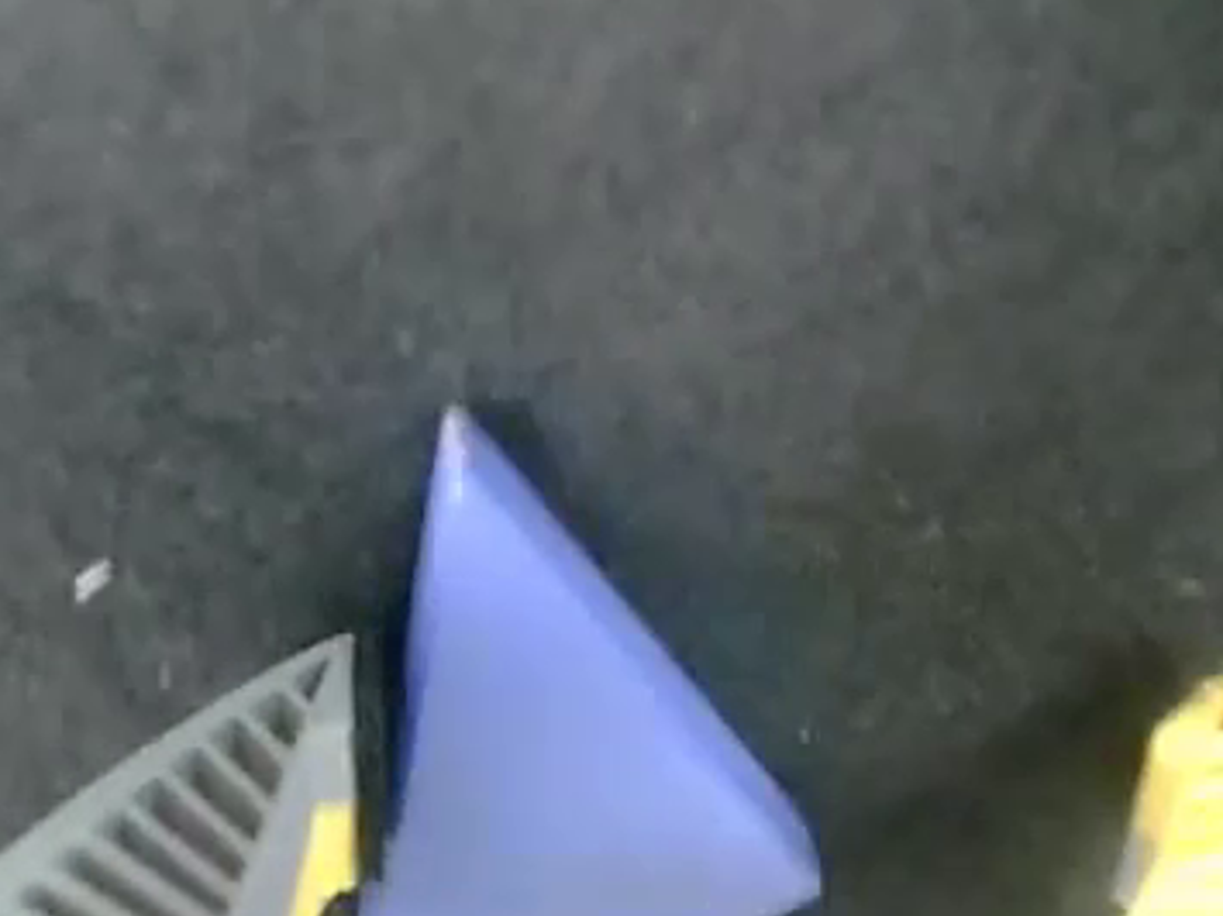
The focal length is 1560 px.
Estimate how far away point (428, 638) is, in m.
0.106
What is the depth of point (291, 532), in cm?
10.8
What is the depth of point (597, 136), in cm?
9.4
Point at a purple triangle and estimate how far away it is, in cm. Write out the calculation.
Position in the image: (594, 838)
Edge pixels: (400, 774), (807, 842)
Apparent size = sqrt((807 - 400)^2 + (842 - 774)^2) = 413 px
Real size ≈ 3.1 cm
Depth = focal length * real size / apparent size = 1560 * 3.1 / 413 = 11.7 cm
